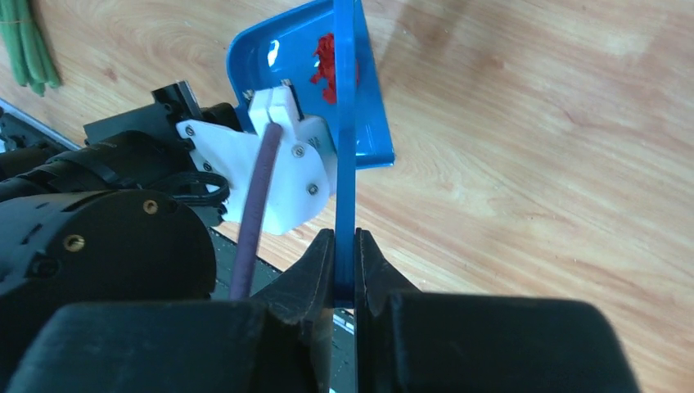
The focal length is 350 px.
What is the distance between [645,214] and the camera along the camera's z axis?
0.723 feet

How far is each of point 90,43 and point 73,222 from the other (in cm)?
37.7

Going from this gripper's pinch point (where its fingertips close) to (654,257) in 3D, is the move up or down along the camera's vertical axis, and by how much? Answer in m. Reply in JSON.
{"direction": "down", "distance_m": 0.023}

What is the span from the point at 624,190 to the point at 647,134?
0.036 metres

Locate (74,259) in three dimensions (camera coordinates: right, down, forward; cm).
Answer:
(-6.4, 1.5, 8.3)

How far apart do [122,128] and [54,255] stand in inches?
5.25

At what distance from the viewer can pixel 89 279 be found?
84 millimetres

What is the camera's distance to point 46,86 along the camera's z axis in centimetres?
41.7

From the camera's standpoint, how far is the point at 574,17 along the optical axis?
0.648 feet

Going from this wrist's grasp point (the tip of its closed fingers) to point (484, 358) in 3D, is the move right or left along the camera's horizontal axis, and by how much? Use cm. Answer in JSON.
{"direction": "right", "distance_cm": 1.8}

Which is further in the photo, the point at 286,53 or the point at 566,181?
the point at 286,53

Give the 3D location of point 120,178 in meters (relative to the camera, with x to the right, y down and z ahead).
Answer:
(-0.104, -0.008, 0.163)

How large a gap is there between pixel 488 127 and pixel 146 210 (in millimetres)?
214

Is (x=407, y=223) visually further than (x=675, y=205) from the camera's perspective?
Yes

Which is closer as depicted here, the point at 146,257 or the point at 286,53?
the point at 146,257

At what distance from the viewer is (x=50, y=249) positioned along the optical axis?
0.081 metres

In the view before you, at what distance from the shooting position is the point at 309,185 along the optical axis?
16.7 cm

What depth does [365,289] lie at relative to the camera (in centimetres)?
8.3

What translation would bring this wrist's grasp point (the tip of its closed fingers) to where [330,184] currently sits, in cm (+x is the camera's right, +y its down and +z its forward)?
(-0.1, -2.3, 2.7)

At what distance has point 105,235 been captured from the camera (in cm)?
8.9

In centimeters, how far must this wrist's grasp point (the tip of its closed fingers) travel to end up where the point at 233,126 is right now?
9.2

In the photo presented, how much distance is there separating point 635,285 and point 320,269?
0.834 ft

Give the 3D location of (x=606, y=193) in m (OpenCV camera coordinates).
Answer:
(0.170, -0.001, 0.225)

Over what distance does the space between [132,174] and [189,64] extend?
192 mm

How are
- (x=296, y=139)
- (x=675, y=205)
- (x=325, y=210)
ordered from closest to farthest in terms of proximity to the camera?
(x=296, y=139), (x=675, y=205), (x=325, y=210)

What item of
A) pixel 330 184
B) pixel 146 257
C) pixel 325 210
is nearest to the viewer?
pixel 146 257

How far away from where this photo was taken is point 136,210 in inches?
3.75
